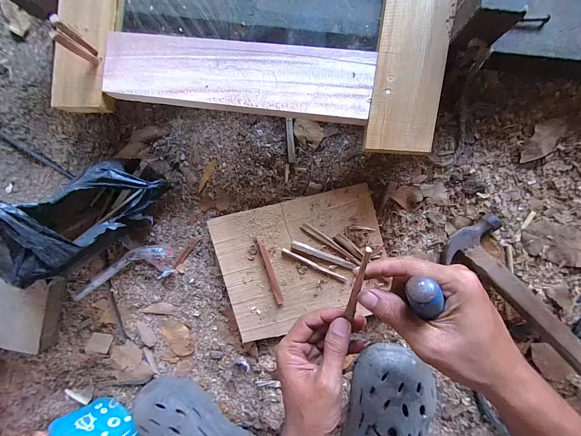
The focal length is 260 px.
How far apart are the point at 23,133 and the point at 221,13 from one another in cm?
43.8

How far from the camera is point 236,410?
46.6 centimetres

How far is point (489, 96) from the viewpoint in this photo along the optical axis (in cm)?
36.7

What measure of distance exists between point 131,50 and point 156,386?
19.72 inches

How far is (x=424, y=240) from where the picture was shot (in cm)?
39.6

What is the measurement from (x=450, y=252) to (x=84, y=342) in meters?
0.640

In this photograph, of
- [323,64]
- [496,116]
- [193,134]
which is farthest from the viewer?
[193,134]

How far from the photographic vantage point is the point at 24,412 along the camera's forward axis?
0.515 meters

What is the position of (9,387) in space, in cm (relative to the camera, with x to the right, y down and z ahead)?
(-53.7, 32.3, 49.9)

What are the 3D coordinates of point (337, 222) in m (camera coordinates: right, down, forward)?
(0.069, 0.007, 0.387)

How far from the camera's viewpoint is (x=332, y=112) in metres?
0.314

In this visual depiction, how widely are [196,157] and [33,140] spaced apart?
31.3cm

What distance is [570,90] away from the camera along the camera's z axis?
1.138 feet

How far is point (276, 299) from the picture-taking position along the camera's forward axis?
1.318 feet

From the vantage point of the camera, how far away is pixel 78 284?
1.524ft

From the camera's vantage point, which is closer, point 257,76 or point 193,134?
point 257,76

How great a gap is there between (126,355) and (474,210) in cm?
63.0

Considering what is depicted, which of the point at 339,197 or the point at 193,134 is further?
the point at 193,134

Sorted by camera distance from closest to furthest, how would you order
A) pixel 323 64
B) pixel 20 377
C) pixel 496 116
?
1. pixel 323 64
2. pixel 496 116
3. pixel 20 377

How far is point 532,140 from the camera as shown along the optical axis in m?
0.358

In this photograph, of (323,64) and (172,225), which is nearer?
(323,64)

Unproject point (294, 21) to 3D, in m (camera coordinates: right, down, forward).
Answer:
(0.005, -0.250, 0.332)

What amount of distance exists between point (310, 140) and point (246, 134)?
0.105 metres
